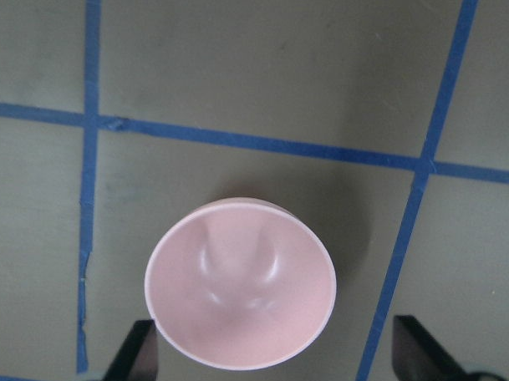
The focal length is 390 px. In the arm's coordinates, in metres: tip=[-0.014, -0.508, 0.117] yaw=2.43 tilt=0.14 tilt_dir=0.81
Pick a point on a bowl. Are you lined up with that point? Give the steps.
Bowl: at (240, 278)
Spot straight below the gripper: (262, 225)
Gap right in the picture ≈ -0.017 m
Gap up in the picture ≈ -0.045 m
Picture right, in the arm's axes = (cos(yaw), sin(yaw)) = (cos(2.43), sin(2.43)) = (-0.757, 0.653)
Picture up, in the arm's axes = (-sin(yaw), cos(yaw)) = (-0.653, -0.757)
Move = gap right * picture right + gap up * picture up = -0.017 * (-0.757, 0.653) + (-0.045) * (-0.653, -0.757) = (0.042, 0.023) m
New position = tip + move = (-0.014, -0.508) + (0.042, 0.023) = (0.028, -0.485) m
Distance to move = sqrt(0.042^2 + 0.023^2) = 0.048 m
Lined up (within 0.02 m)? 0.048 >= 0.02, so no
